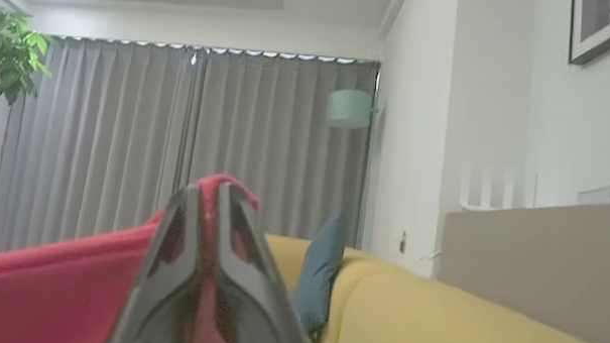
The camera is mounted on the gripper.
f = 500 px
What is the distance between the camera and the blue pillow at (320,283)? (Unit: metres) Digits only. 1.86
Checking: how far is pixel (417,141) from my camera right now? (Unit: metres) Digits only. 2.39
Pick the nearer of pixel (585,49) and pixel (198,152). pixel (585,49)
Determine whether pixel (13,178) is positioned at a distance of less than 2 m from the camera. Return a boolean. false
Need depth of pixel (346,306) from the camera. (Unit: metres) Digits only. 1.63
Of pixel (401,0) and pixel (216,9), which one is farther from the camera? pixel (216,9)
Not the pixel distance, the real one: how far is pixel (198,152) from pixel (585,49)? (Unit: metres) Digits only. 2.83
